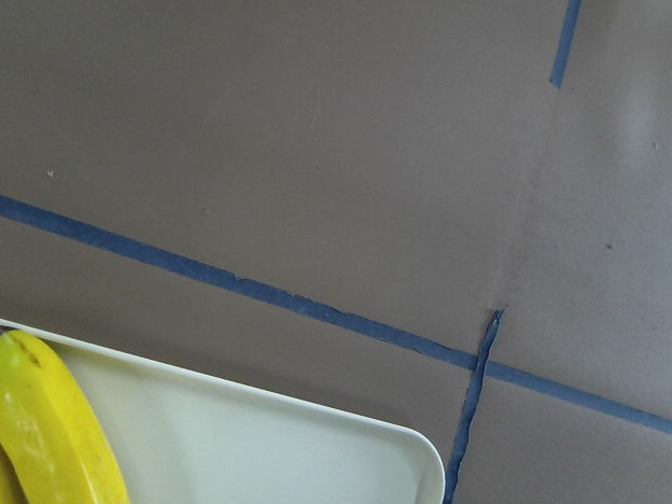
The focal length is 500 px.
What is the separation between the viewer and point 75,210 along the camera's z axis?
0.262 meters

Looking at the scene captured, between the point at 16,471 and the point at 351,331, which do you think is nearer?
the point at 16,471

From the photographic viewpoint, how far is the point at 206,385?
27.1 centimetres

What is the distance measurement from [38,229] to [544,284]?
0.310 meters

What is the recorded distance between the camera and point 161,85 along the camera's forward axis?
280 mm

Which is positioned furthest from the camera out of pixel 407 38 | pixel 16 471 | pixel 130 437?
pixel 407 38

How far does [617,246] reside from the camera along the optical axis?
364 mm

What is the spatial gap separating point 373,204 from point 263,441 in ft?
0.501

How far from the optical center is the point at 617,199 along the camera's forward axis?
36.7 cm

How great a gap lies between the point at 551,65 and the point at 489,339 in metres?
0.202

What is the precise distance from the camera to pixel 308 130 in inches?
11.92

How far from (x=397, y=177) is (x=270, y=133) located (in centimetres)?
8.4

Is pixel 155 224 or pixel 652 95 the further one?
pixel 652 95

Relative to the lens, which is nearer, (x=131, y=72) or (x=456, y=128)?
(x=131, y=72)

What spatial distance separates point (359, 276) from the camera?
305 millimetres

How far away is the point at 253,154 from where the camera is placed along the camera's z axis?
0.292m

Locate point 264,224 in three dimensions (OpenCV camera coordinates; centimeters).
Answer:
(-4.1, -1.6, 29.0)

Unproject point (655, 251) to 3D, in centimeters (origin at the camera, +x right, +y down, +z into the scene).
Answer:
(23.9, 0.0, 37.4)

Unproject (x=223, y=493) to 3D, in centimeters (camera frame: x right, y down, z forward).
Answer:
(-6.1, 13.1, 27.0)

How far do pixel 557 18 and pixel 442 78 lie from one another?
11.1 centimetres

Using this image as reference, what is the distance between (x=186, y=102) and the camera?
0.283 meters

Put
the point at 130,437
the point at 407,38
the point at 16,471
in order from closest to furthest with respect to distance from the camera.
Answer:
the point at 16,471 < the point at 130,437 < the point at 407,38

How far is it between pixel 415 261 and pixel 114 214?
177 mm
